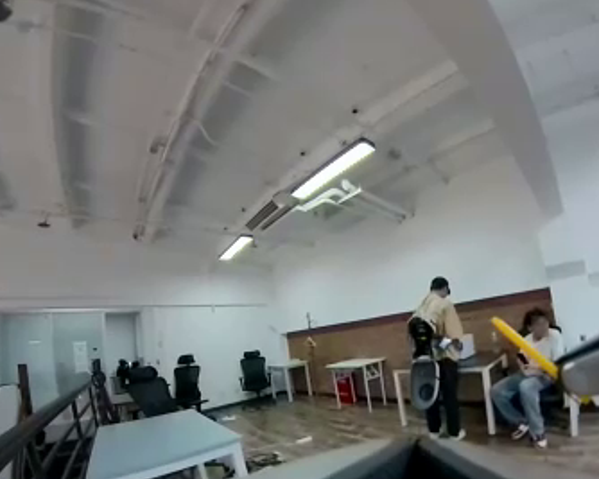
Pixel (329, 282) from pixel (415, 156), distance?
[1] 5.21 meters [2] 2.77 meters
2
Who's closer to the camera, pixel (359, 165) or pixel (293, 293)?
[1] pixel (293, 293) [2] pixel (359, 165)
2
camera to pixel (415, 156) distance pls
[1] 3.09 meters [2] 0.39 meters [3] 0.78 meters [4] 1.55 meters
1
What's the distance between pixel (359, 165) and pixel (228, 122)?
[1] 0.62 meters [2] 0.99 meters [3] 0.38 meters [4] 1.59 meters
4
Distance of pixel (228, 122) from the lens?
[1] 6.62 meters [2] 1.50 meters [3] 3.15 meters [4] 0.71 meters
3
